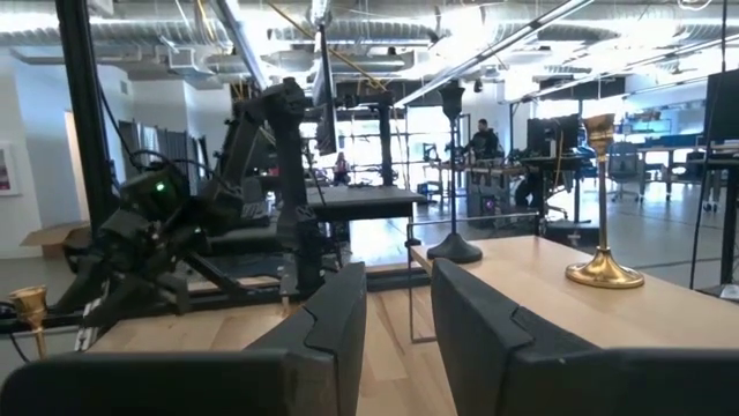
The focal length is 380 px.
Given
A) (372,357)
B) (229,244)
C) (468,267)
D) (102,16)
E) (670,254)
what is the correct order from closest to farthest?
1. (468,267)
2. (372,357)
3. (229,244)
4. (670,254)
5. (102,16)

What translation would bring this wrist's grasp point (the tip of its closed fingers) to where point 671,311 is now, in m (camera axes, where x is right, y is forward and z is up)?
(0.242, 0.197, -0.065)

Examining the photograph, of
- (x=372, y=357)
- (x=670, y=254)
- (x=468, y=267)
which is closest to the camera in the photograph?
(x=468, y=267)

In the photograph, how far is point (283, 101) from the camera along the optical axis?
2.144 ft

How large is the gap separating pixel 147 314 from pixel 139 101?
17.682 feet

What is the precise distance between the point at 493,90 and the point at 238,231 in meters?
5.083

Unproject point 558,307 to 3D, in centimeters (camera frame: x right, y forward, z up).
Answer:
(16.7, 32.4, -8.5)

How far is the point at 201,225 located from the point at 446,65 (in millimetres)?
5416

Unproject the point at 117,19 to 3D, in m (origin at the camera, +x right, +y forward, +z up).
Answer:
(-2.598, 3.863, 1.993)

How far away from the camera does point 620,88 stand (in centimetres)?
525.5

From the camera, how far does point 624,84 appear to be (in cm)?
524.3

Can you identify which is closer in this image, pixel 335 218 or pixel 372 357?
pixel 372 357

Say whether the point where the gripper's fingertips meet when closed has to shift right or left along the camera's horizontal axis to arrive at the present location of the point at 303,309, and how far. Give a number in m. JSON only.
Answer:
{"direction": "left", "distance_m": 0.023}

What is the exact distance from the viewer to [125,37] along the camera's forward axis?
13.323 feet

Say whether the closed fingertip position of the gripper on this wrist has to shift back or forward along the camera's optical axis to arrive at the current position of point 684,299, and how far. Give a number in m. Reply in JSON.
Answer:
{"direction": "forward", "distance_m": 0.218}

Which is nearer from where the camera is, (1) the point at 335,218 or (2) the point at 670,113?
(1) the point at 335,218

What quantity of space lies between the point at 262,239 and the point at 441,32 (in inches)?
169.17

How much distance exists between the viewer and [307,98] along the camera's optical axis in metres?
0.687

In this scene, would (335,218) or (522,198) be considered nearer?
(335,218)

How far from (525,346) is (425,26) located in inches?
197.33

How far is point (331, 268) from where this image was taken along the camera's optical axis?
79.1 centimetres

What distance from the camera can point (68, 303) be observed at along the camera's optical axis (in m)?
0.445

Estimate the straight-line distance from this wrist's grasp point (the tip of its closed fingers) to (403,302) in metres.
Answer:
0.633

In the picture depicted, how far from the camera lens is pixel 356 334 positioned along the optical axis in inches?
2.97

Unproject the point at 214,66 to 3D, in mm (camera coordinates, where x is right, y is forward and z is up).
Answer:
(-2128, 5206, 2011)

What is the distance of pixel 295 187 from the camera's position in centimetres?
72.1

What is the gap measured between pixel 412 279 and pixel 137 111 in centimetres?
554.8
